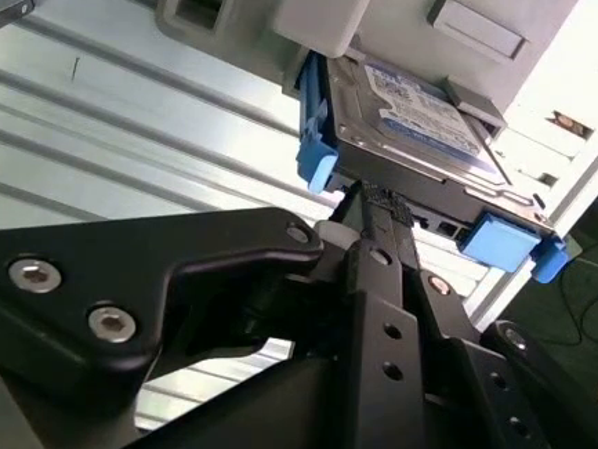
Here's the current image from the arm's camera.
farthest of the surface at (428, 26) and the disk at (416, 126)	The surface at (428, 26).
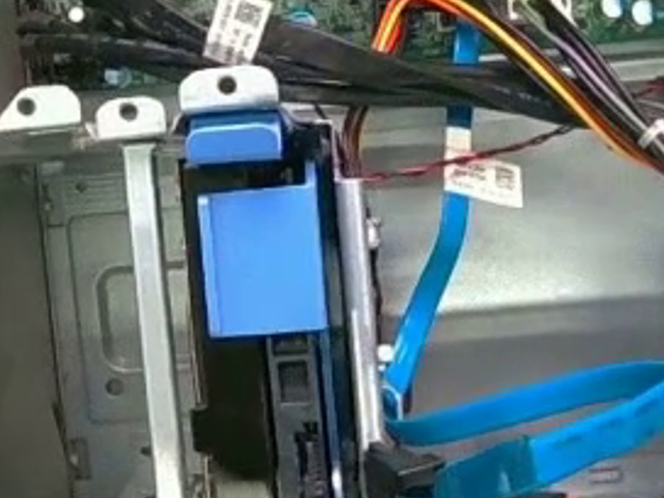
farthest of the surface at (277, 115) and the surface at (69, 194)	The surface at (69, 194).
